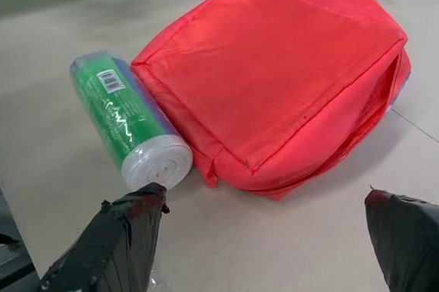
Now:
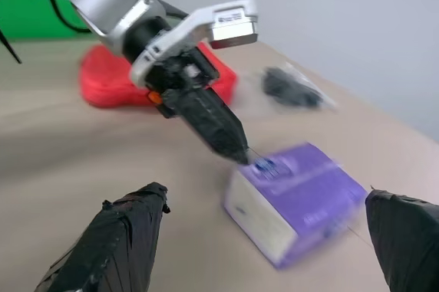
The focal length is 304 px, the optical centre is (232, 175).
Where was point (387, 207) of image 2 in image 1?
on the gripper
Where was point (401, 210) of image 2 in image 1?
on the gripper
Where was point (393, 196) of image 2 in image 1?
on the gripper
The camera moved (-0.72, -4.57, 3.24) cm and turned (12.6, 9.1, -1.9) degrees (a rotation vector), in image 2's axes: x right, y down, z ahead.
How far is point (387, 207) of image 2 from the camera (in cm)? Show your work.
In image 1: it moves with the camera, so can't triangulate
Depth: about 8.7 cm
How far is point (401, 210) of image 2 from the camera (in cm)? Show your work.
In image 1: it moves with the camera, so can't triangulate
Depth: about 8.0 cm
